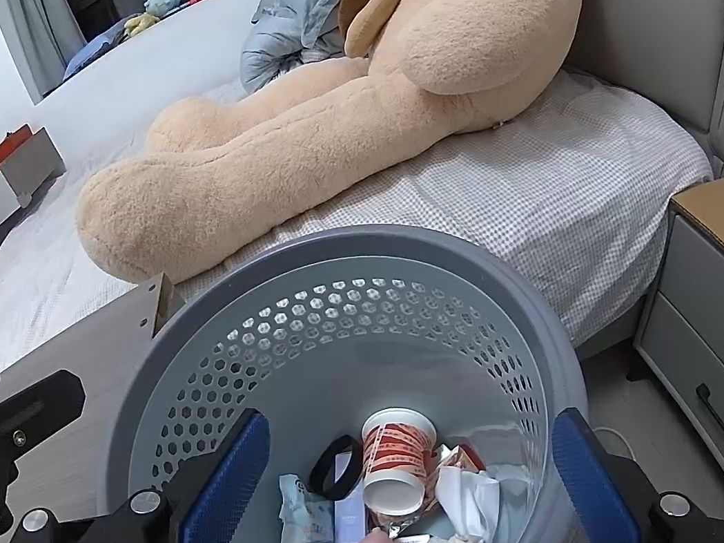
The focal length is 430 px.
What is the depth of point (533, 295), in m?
0.194
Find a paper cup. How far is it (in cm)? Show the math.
Pixel: (399, 439)
Endpoints: (364, 462), (427, 462)
Apparent size = 427 − 364 = 63 px
Actual size ≈ 5.5 cm
Distance = focal length × actual size / apparent size = 430 × 5.5 / 63 = 37.5 cm
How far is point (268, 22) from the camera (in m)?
0.888
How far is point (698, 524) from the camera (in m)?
0.062
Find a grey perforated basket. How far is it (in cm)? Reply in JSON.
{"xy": [337, 327], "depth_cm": 31.6}
